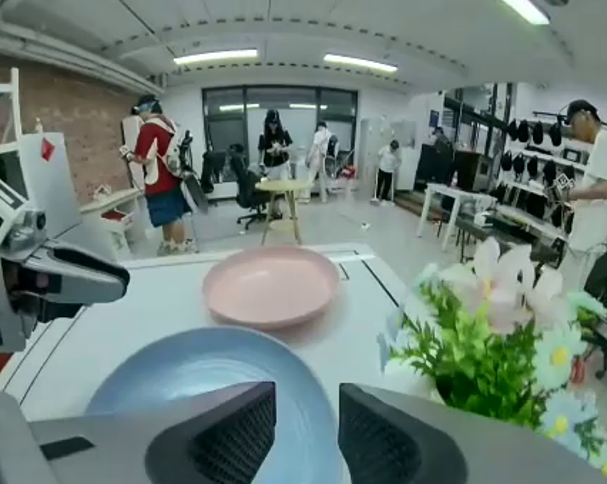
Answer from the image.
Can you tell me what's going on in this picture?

A gripper hovers over a white table with two plates and some flowers, while several people stand around in a bright workshop-like room behind it.

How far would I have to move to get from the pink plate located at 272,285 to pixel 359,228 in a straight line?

roughly 2.91 m

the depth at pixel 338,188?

roughly 5.15 m

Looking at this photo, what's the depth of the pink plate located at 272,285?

roughly 0.42 m

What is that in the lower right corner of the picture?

It's a bunch of flowers with pink and white blooms and green leaves.

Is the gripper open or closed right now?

It's open.

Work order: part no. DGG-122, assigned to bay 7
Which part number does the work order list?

DGG-122

